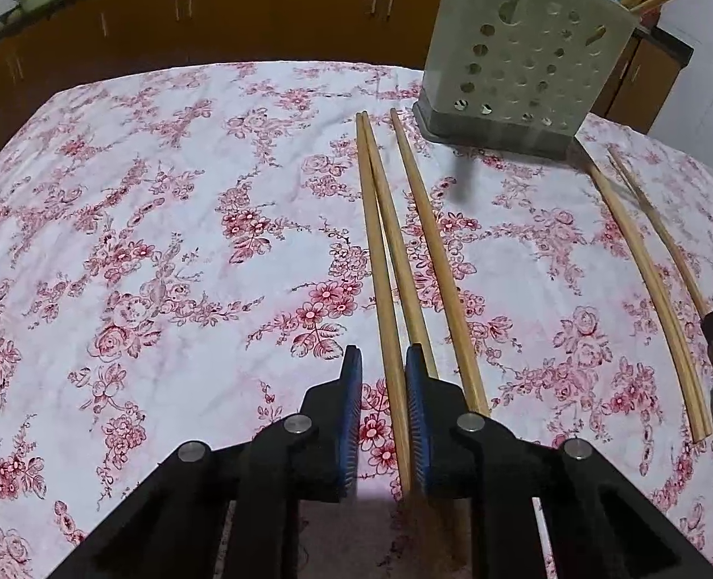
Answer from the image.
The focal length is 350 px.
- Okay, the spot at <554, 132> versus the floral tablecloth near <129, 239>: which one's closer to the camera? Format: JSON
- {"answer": "floral tablecloth near <129, 239>"}
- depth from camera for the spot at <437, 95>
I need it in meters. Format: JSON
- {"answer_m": 0.199}
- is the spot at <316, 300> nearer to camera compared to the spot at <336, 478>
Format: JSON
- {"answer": false}
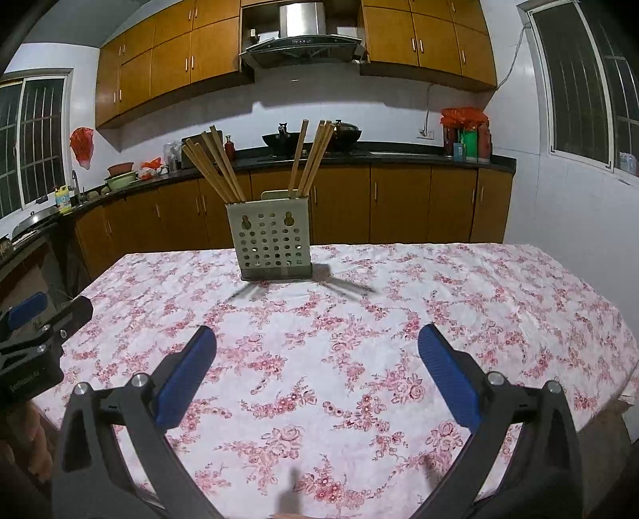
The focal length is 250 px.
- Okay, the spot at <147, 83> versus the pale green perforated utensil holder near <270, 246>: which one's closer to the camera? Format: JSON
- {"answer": "pale green perforated utensil holder near <270, 246>"}
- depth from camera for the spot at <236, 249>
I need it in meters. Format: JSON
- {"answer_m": 0.398}
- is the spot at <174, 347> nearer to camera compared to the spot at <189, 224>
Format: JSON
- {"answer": true}
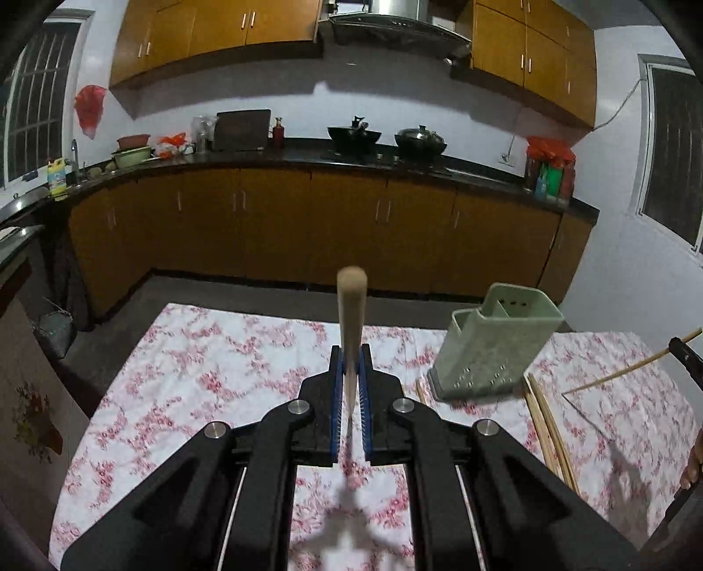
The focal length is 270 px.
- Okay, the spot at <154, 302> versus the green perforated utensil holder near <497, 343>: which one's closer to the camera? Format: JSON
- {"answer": "green perforated utensil holder near <497, 343>"}
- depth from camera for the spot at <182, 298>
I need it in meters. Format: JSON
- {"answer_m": 1.395}
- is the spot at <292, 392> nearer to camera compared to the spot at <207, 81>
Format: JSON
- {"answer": true}
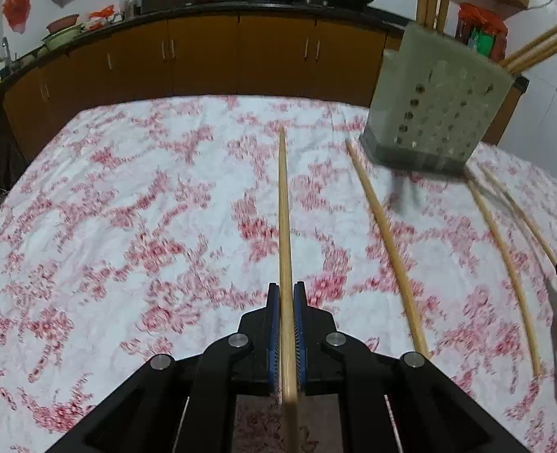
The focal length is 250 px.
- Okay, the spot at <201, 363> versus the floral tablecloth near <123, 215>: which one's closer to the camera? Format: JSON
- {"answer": "spot at <201, 363>"}
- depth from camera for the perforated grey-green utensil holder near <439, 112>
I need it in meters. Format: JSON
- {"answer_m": 0.178}
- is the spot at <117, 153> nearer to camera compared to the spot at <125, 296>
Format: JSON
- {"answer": false}
